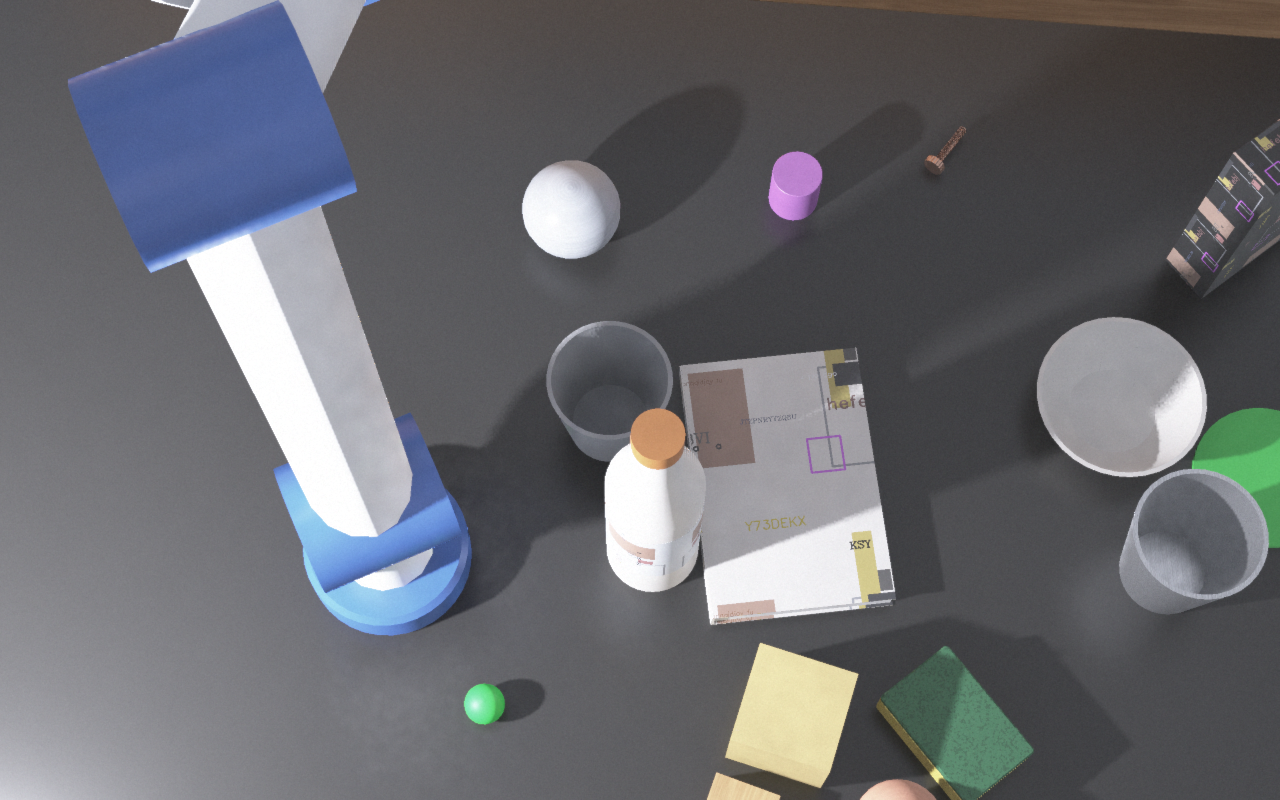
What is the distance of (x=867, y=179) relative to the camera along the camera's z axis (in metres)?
1.401

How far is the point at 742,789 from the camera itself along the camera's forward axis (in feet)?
4.049

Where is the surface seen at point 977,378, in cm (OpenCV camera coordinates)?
(22.9, -1.5, 135.1)

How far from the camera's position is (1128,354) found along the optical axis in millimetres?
1345

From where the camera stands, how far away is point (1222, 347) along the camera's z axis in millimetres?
1360

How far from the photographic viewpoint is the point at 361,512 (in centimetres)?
111.5

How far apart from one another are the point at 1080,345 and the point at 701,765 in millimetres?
379

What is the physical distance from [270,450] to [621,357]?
9.58 inches

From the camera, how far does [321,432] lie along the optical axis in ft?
3.285

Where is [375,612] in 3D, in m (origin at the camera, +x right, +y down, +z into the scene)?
(-0.167, 0.134, 1.257)

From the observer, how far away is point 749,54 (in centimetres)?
143.4

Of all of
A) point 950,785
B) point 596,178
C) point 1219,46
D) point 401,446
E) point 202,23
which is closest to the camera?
point 202,23

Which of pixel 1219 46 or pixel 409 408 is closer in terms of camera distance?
pixel 409 408

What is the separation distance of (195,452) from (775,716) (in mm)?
427

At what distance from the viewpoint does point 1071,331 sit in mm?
1327

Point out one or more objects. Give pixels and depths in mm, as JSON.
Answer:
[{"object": "cylinder", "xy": [795, 185], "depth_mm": 1356}]

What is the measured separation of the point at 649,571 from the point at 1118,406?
344 millimetres

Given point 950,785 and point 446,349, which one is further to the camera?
point 446,349
